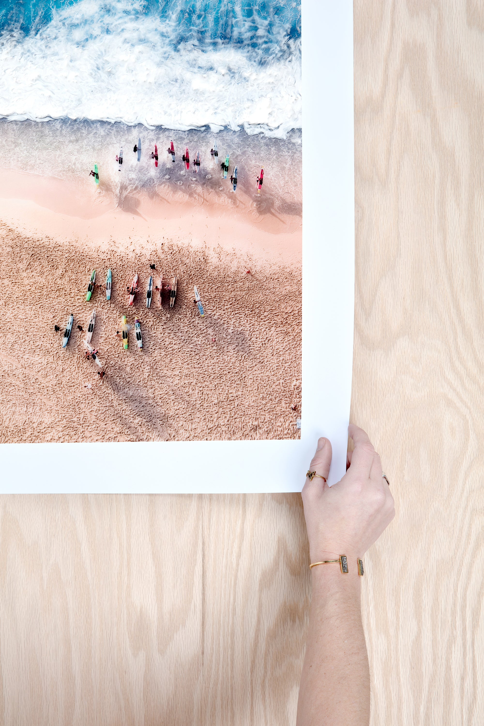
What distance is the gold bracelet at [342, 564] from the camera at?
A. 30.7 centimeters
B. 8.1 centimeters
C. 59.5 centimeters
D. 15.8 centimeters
C.
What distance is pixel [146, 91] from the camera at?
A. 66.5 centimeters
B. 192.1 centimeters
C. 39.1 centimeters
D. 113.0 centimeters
A.
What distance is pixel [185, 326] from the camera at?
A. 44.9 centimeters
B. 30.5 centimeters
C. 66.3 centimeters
C.
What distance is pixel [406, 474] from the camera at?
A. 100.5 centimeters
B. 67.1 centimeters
B.
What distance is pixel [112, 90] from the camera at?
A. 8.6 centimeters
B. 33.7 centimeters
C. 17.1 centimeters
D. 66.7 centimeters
D.
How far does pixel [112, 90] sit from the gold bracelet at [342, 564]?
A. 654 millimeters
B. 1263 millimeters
A.
